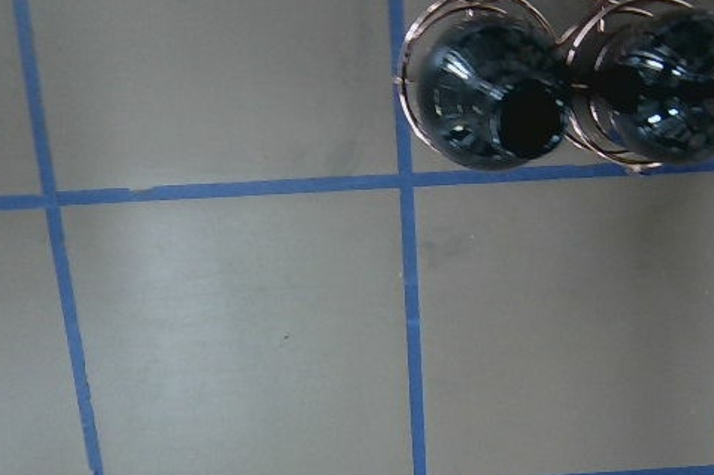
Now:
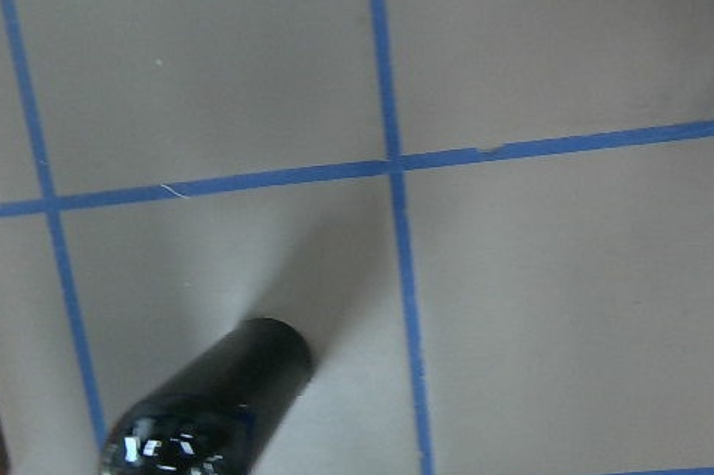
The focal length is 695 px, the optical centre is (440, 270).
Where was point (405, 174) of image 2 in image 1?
[61, 209]
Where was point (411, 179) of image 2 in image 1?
[67, 214]
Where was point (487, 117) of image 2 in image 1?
[137, 160]
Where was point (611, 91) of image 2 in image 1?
[252, 144]
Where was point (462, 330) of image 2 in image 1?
[124, 358]
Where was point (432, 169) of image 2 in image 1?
[87, 206]
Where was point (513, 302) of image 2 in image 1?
[170, 333]
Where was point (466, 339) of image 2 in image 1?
[128, 366]
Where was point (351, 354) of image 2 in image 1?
[18, 377]
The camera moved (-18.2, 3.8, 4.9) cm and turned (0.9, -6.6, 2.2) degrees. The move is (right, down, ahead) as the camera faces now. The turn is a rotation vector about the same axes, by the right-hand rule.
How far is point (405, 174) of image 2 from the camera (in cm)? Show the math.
In image 1: (61, 209)
Lens distortion: small
Corrected for the turn = (61, 209) rotated by (-0.9, 6.6, -2.2) degrees = (158, 235)
Parallax in x = 158 − 405 = -247 px
Pixels from centre = 158 − 440 = -282 px
Depth = (focal length × move right − pixels from centre × move ahead) / parallax = (695 × (-18.2) − (-282) × 4.9) / (-247) = (-12649 − (-1381.8)) / (-247) = -11267.2 / (-247) = 45.6 cm
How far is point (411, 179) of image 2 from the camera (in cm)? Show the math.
In image 1: (67, 214)
Lens distortion: small
Corrected for the turn = (67, 214) rotated by (-0.9, 6.6, -2.2) degrees = (163, 240)
Parallax in x = 163 − 411 = -248 px
Pixels from centre = 163 − 440 = -277 px
Depth = (focal length × move right − pixels from centre × move ahead) / parallax = (695 × (-18.2) − (-277) × 4.9) / (-248) = (-12649 − (-1357.3)) / (-248) = -11291.7 / (-248) = 45.5 cm
